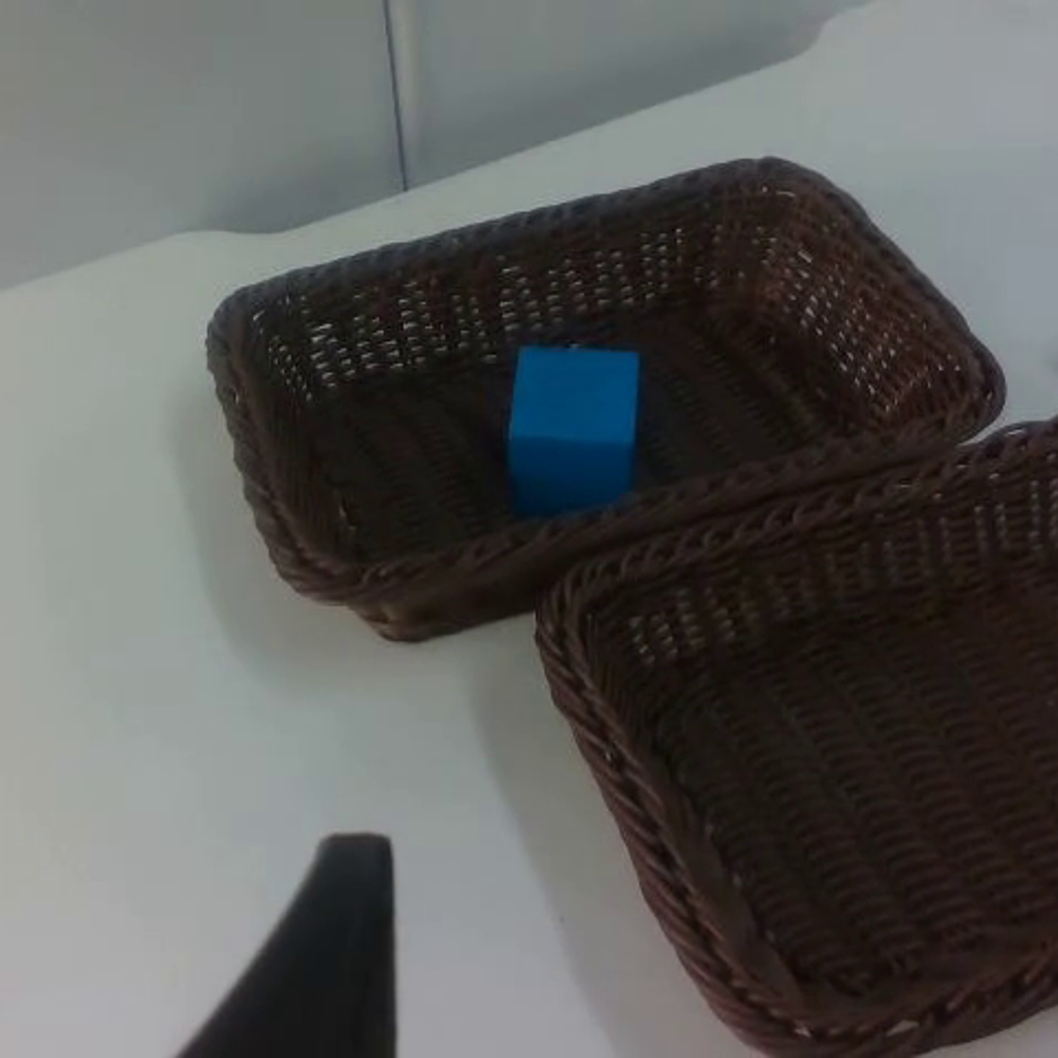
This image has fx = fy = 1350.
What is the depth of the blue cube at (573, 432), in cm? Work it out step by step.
Physical size ≈ 4.8 cm
Opposite edges: (509, 430), (633, 434)
Size in the image = √((633 - 509)² + (434 - 430)²) = 124 px
Distance = focal length · physical size / size in the image = 1350 · 4.8 / 124 = 52.3 cm
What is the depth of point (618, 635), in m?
0.49
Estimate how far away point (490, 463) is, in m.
0.59
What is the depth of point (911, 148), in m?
0.74
